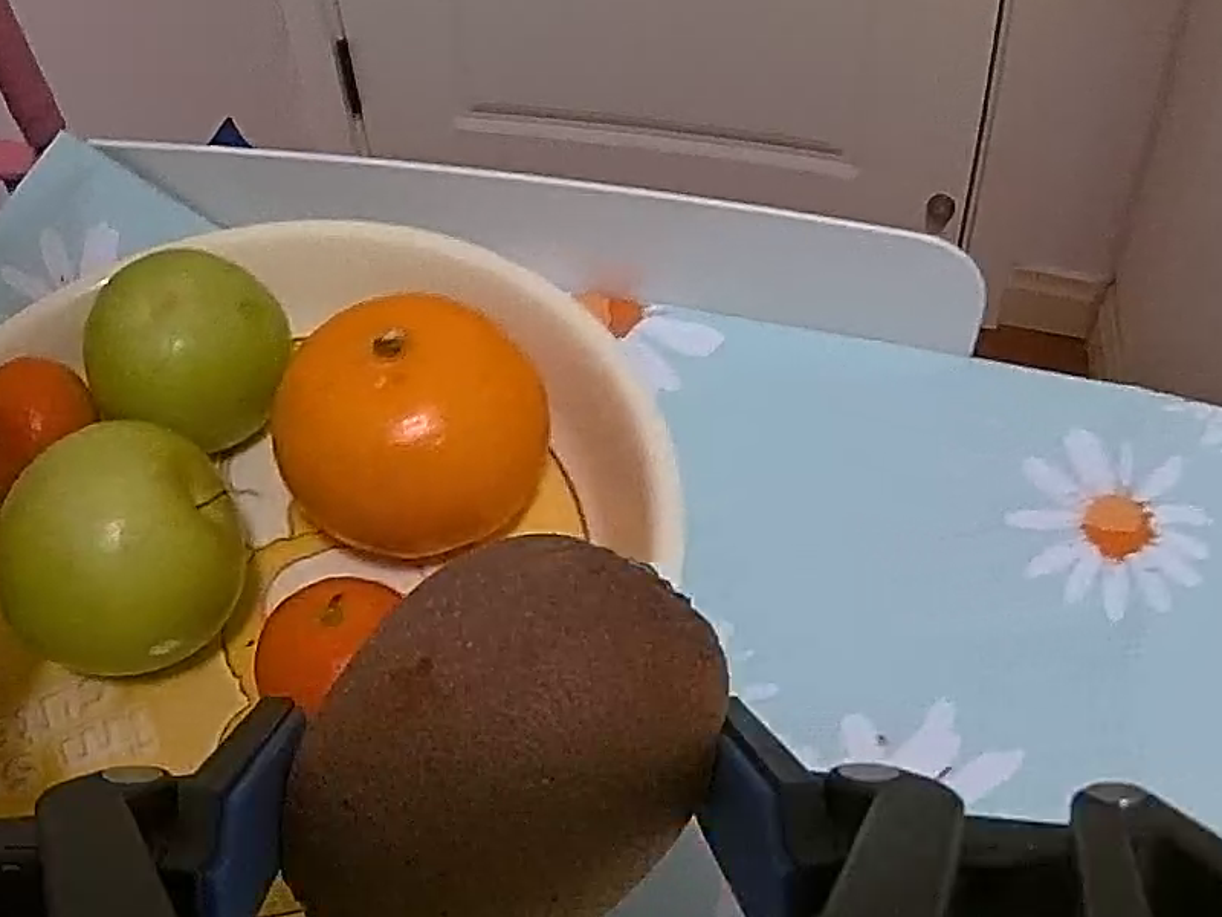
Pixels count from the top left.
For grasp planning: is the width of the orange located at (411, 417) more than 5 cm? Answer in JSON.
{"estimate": true}
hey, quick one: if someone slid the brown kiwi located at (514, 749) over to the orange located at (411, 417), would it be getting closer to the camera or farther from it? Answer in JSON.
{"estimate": "farther"}
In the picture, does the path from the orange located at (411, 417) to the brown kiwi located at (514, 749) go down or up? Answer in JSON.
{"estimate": "down"}
